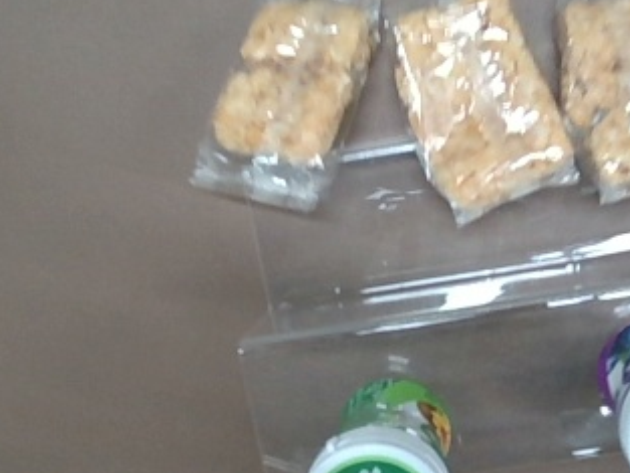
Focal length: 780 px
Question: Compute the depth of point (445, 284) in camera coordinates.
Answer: 43 cm.

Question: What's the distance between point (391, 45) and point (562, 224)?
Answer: 13 cm.

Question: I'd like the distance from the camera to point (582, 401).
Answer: 39 cm.

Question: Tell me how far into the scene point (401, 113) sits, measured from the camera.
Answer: 42 cm.

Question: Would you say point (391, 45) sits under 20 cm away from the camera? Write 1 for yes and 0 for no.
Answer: 0

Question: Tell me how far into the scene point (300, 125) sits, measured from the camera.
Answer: 39 cm.

